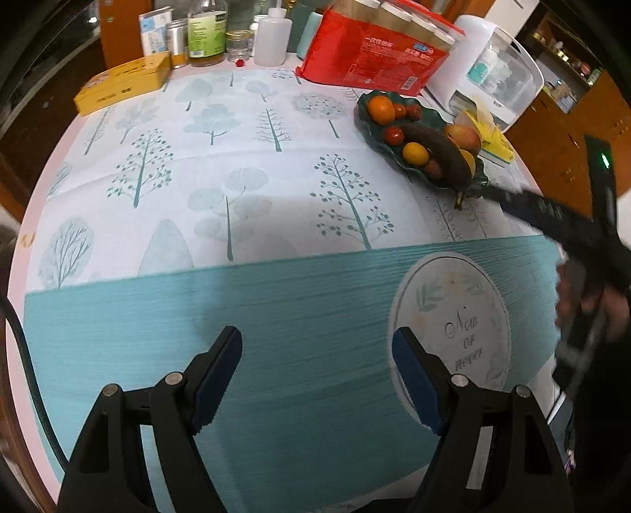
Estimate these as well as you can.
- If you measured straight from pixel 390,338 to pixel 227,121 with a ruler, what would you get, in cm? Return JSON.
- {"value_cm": 31.3}
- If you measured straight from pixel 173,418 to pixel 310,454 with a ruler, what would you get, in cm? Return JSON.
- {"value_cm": 14.8}
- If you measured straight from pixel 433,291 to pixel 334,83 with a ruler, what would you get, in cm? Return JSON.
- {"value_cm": 37.9}
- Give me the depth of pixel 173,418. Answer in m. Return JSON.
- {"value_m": 0.054}
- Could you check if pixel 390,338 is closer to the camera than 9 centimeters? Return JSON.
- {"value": false}
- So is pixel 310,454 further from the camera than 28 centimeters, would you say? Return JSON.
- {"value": false}
